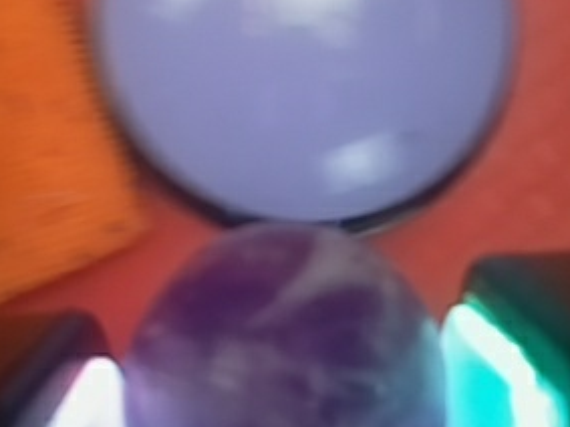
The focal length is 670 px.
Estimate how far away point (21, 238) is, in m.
0.131
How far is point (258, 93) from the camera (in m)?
0.108
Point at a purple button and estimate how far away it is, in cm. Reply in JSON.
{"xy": [307, 15], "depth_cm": 10.7}
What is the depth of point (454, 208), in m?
0.142
